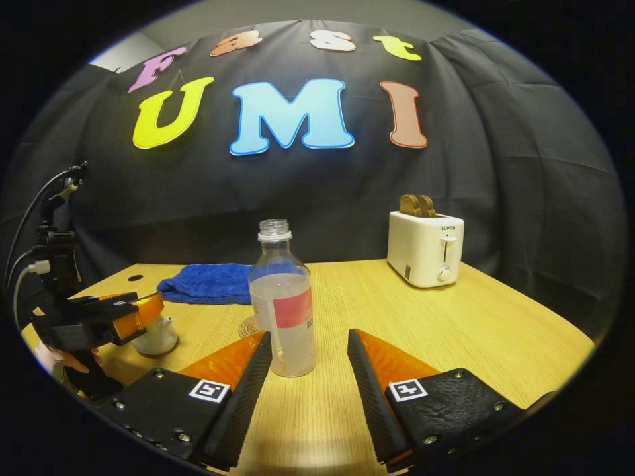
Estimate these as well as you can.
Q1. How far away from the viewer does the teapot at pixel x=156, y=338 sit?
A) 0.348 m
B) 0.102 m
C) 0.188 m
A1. C

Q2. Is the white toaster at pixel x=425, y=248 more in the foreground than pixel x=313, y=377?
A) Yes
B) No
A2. B

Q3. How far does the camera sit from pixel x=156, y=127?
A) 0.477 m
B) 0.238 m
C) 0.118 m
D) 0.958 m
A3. A

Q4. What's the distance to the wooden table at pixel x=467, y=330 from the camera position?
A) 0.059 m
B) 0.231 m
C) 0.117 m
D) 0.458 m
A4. B

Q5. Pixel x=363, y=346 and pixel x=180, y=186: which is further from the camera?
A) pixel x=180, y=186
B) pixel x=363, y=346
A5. A

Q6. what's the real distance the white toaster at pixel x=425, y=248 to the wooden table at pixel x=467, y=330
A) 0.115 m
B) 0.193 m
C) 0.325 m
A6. B

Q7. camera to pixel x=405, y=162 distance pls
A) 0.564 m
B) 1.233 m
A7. A

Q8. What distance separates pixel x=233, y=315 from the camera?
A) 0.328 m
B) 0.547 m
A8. A

